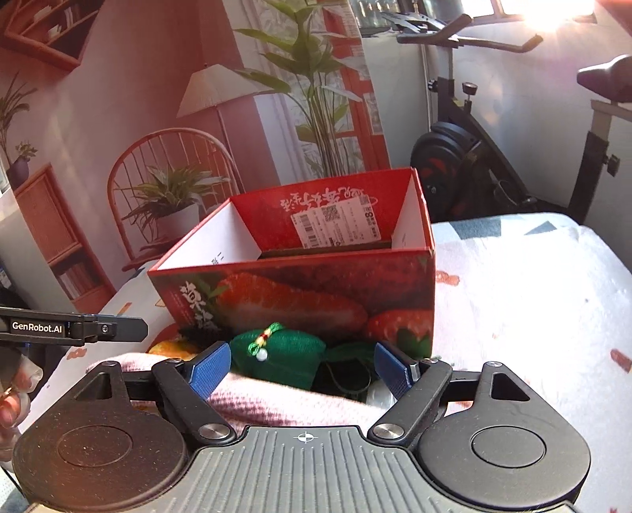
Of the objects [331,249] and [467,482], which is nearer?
[467,482]

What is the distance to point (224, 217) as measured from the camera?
1.533 feet

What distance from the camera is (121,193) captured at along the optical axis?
750 mm

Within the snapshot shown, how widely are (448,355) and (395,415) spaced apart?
24.8 centimetres

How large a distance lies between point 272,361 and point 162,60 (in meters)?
0.864

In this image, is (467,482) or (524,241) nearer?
(467,482)

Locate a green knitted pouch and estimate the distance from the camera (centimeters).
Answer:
[276,355], 20.6 centimeters

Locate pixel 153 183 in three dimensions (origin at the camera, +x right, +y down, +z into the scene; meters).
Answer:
(-0.441, -0.276, 0.773)

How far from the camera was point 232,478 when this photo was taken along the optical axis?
0.135ft

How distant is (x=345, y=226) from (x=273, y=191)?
4.99 inches

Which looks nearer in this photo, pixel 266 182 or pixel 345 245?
pixel 345 245

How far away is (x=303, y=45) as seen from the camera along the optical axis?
0.686 metres

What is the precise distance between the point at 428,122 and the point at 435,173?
376 mm

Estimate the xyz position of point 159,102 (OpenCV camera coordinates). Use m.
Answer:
(-0.404, -0.494, 0.662)

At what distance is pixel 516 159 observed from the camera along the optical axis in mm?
882

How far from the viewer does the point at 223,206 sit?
0.472 m

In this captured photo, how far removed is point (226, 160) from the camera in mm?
812

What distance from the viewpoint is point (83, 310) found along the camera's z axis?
86.2 centimetres

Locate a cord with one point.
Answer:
[348, 379]
